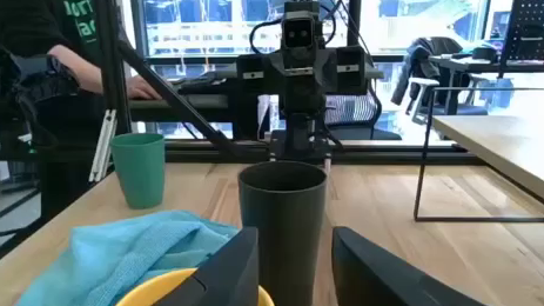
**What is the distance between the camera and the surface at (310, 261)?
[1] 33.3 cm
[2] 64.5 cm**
1

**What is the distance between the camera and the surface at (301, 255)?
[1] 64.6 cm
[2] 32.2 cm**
2

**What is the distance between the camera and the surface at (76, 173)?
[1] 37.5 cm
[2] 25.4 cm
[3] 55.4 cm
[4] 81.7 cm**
4

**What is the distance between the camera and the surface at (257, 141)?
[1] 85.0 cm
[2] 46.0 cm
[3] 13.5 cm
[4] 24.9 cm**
1

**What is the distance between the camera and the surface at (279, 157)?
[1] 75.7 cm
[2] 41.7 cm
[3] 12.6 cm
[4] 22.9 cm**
1

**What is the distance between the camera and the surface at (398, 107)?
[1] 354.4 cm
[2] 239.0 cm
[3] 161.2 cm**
1

